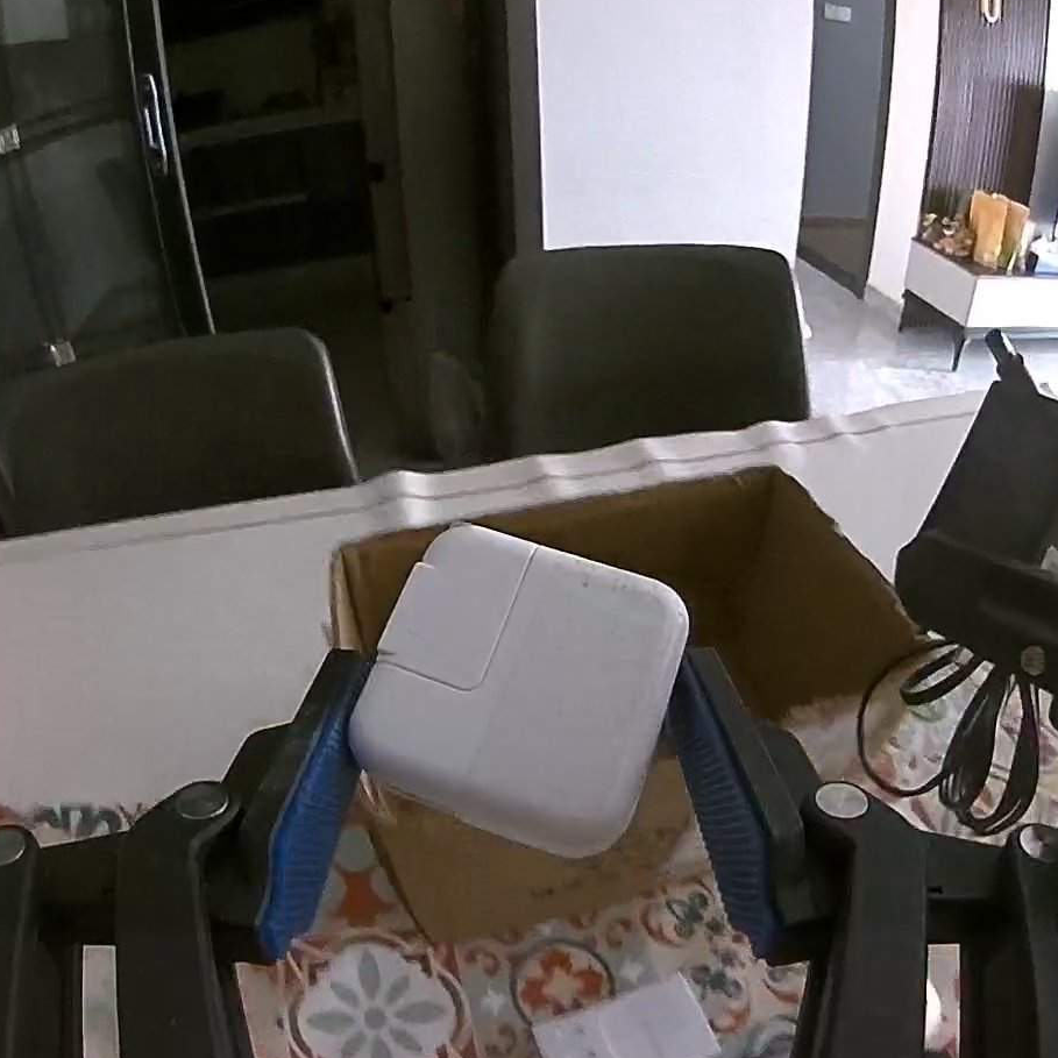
Operator: 8.5cm of clearance, enough for the white square power adapter at (520, 701)? (yes/no)
Robot: yes
Operator: Say the depth of the black adapter at (1028, 496). Answer in cm.
Robot: 11.2cm
Operator: Which is further off, the white square power adapter at (520, 701) or the open cardboard box?
Robot: the open cardboard box
Operator: The white remote at (627, 1044) from the black adapter at (1028, 496), distance (cm)?
Robot: 28.7cm
